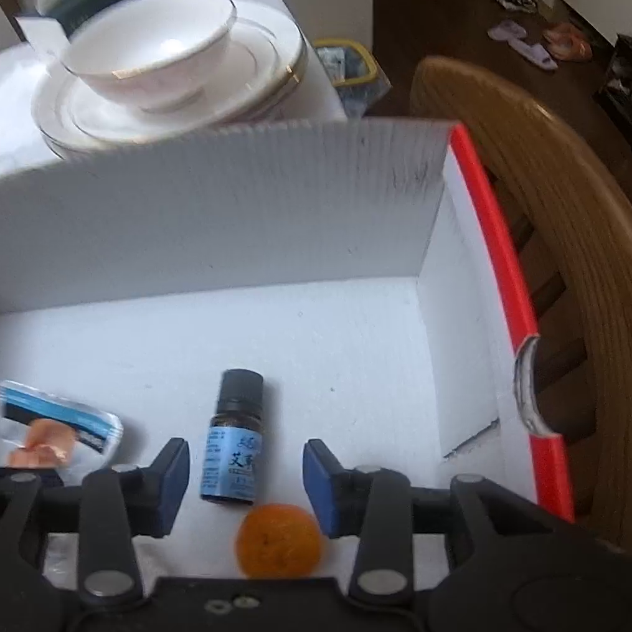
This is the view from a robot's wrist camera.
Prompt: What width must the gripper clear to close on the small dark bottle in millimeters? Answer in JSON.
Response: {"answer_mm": 23}

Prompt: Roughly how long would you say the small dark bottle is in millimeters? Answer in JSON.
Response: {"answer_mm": 61}

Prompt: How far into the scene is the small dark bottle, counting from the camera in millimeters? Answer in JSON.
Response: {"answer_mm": 196}

